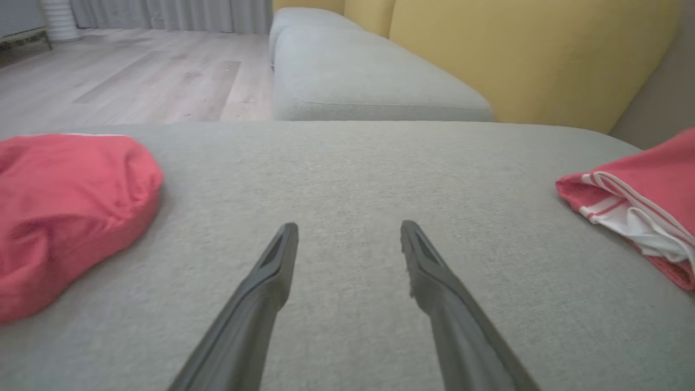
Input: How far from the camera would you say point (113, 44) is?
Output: ~221.5 cm.
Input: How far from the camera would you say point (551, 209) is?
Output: ~26.1 cm.
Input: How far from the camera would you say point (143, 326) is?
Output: ~14.6 cm.
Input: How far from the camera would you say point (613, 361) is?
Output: ~16.1 cm.
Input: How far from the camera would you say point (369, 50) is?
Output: ~91.4 cm.
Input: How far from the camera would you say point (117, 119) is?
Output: ~114.0 cm.
